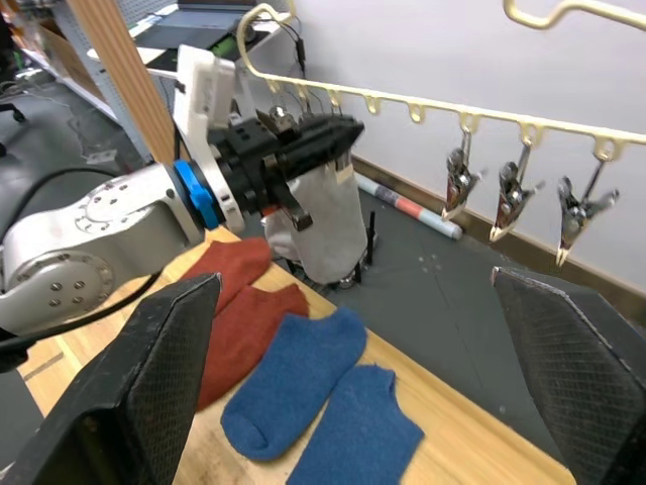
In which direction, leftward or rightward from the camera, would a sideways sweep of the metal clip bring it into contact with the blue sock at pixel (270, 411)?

Leftward.

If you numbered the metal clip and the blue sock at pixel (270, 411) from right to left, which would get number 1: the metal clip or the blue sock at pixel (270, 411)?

The metal clip.

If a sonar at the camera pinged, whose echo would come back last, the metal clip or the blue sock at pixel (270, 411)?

The blue sock.

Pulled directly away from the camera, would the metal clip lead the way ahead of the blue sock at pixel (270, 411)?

No.

